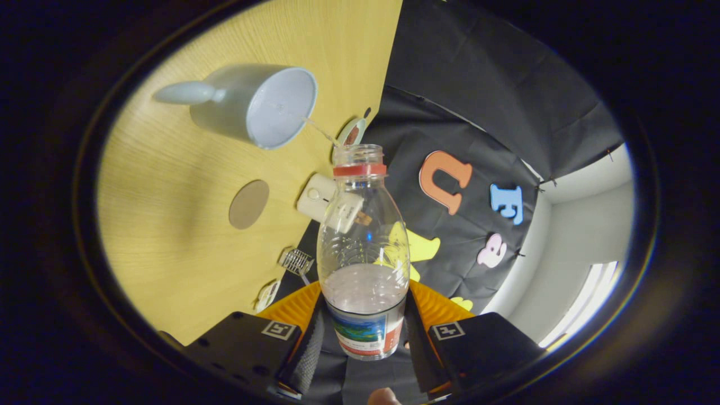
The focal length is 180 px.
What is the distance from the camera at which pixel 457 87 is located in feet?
2.194

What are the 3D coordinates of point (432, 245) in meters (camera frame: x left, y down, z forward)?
(-0.345, 0.214, 0.898)

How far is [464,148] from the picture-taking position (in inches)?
35.89

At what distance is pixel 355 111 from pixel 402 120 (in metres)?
0.356

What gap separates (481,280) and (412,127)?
116.9 cm

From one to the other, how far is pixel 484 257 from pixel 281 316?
4.011ft

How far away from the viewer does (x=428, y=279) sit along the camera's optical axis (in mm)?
902

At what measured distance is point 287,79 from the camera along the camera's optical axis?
112 millimetres

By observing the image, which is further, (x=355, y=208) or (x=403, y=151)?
(x=403, y=151)

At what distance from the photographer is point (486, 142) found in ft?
2.976

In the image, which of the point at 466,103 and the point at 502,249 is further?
the point at 502,249

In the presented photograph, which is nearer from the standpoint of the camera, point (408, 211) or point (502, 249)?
point (408, 211)

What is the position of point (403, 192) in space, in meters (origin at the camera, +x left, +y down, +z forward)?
(-0.181, -0.096, 0.868)

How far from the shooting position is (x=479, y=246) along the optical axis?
951 millimetres

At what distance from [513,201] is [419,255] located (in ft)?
2.760

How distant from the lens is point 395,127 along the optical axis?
2.803 feet

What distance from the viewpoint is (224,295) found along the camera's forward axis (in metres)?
0.321
